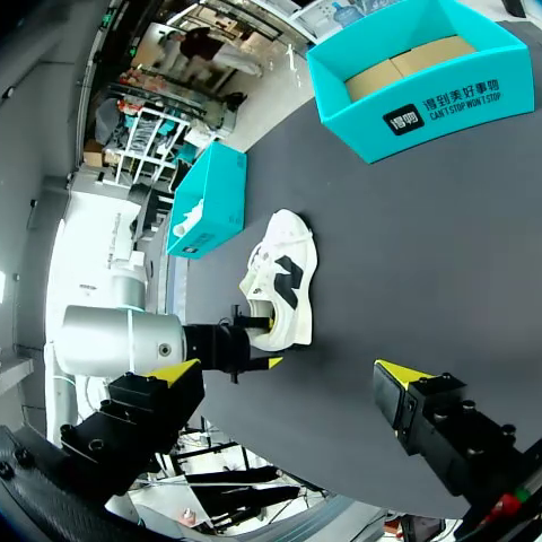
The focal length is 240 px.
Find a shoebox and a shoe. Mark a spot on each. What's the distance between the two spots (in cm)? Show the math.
Shoebox: at (372, 102), depth ≈ 24.8 cm
Shoe: at (274, 285), depth ≈ 42.0 cm
Difference across the image ≈ 29.3 cm
Depth difference = 42.0 − 24.8 = 17.2 cm
Distance = √(difference across the image² + depth difference²) = √(29.3² + 17.2²) = 34.0 cm
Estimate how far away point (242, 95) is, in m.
2.851
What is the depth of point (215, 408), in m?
0.722
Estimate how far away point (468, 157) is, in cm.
25.4
